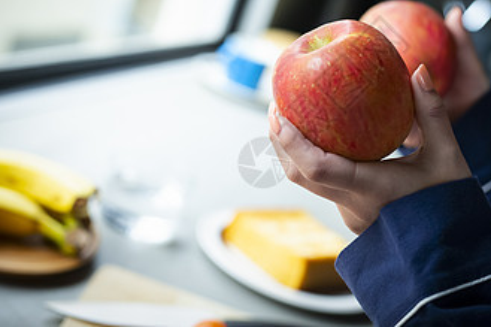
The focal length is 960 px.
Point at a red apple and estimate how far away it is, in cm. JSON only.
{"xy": [345, 90], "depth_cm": 59.3}
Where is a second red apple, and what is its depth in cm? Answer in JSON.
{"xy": [417, 38], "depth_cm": 71.8}
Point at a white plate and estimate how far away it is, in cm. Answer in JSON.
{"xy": [258, 275], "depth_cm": 82.2}
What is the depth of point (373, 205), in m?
0.598
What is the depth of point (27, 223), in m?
0.754
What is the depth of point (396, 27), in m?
0.716
